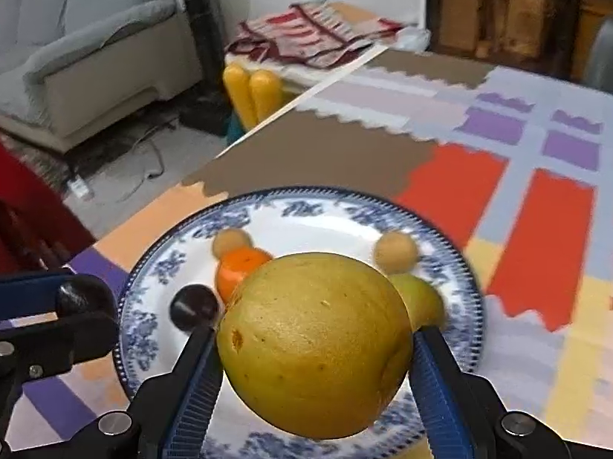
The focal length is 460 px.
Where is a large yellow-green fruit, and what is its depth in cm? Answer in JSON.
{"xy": [314, 336], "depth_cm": 9.2}
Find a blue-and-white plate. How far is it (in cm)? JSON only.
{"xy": [285, 219], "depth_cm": 32.8}
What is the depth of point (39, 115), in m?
1.552
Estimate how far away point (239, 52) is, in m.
1.347
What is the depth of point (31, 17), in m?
2.314
